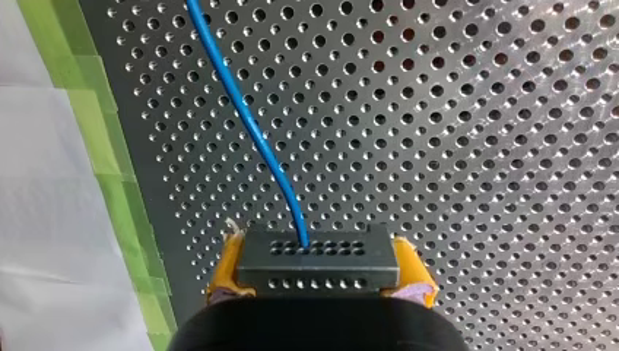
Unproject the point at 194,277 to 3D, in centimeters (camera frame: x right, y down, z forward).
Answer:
(-12.2, 9.3, 46.1)

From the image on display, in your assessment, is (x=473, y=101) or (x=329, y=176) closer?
(x=473, y=101)

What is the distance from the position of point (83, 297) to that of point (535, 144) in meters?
0.502

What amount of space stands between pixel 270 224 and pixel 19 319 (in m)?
0.424

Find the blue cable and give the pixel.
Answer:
(248, 122)

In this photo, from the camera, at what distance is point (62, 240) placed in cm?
47.6

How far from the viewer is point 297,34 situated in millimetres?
308

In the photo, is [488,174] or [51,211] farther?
[51,211]

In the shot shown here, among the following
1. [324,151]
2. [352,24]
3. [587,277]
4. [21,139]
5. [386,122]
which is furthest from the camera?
[21,139]

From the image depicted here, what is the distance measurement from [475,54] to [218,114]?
19.7cm

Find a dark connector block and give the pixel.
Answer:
(321, 268)

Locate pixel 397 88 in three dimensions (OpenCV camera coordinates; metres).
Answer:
(0.062, -0.071, 0.317)

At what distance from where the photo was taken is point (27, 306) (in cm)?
56.8

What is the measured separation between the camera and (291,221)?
1.313 feet

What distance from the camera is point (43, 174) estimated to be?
1.398 ft

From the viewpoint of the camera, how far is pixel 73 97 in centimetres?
36.6

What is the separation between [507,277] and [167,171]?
0.318 meters

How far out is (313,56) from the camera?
1.032 feet

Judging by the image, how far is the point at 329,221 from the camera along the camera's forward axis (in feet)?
1.291
